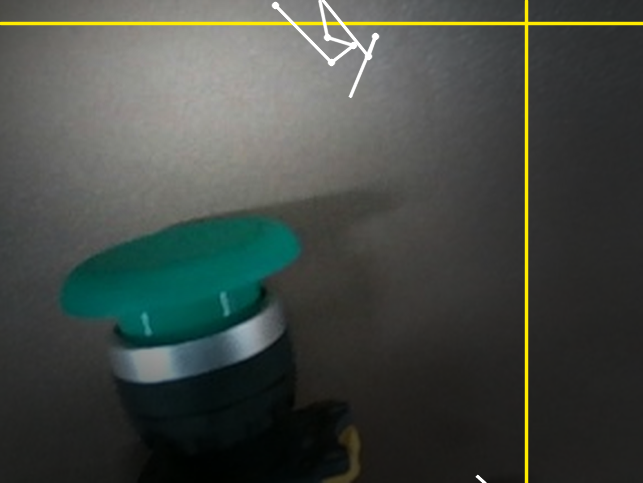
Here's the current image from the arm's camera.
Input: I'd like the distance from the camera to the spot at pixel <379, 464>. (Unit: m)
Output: Somewhere near 0.167 m.
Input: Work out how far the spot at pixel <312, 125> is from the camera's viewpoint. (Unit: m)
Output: Roughly 0.157 m from the viewpoint.
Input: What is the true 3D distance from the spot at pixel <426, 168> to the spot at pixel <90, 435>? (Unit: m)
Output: Looks like 0.083 m.
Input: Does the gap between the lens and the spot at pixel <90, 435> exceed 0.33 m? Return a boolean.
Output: False
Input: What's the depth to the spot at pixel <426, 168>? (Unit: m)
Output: Close to 0.157 m.
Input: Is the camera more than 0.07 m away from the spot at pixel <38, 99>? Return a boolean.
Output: True
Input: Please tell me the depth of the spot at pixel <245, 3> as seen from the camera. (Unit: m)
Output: Estimated at 0.154 m.
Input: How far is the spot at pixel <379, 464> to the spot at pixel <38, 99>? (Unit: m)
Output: Around 0.094 m, point to point.
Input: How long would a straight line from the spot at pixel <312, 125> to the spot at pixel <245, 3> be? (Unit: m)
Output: I get 0.025 m.
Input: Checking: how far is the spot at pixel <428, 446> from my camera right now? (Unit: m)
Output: 0.166 m, roughly.
